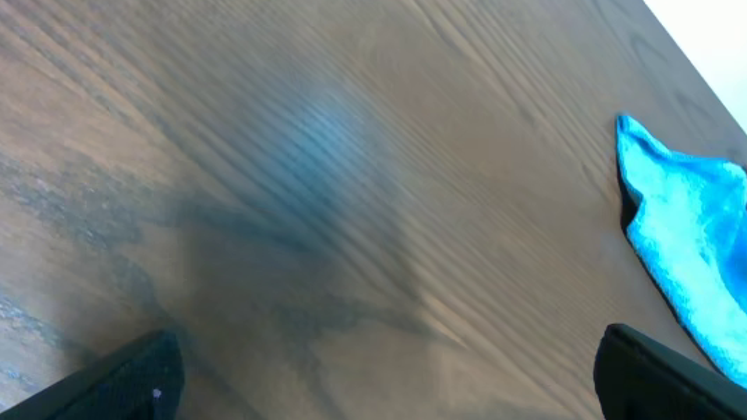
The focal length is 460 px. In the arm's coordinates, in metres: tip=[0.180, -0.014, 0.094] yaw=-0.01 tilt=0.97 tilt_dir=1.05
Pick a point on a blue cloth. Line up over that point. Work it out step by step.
Blue cloth: at (691, 235)
Where the gripper would land: (218, 349)
Gap right in the image ≈ 0.418 m
Gap up in the image ≈ 0.104 m
Image right, in the arm's axes = (cos(yaw), sin(yaw)) = (cos(-0.01), sin(-0.01)) = (1.000, -0.010)
Image up, in the arm's axes = (-sin(yaw), cos(yaw)) = (0.010, 1.000)
Move = gap right · image right + gap up · image up = 0.418 · (1.000, -0.010) + 0.104 · (0.010, 1.000) = (0.419, 0.100) m
Goal = tip + move = (0.180, -0.014) + (0.419, 0.100) = (0.599, 0.086) m
Length of the move = √(0.419² + 0.100²) = 0.431 m
Lined up already (within 0.02 m)? 0.431 ≥ 0.02, so no
